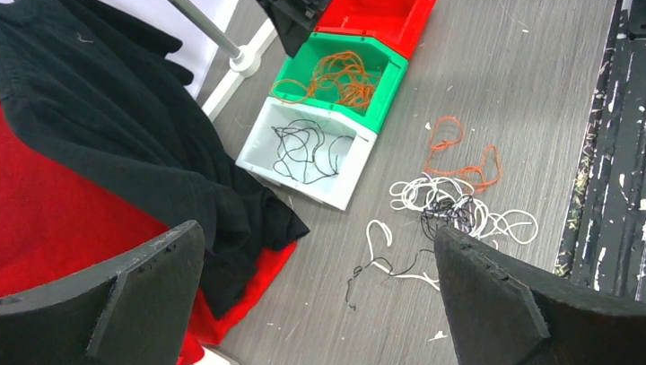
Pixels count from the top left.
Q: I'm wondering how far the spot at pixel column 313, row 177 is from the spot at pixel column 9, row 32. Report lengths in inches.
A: Around 15.7 inches.
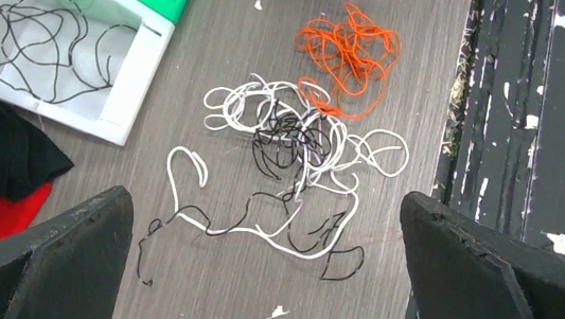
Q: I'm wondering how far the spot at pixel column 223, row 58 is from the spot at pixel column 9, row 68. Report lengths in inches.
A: Around 7.9 inches.
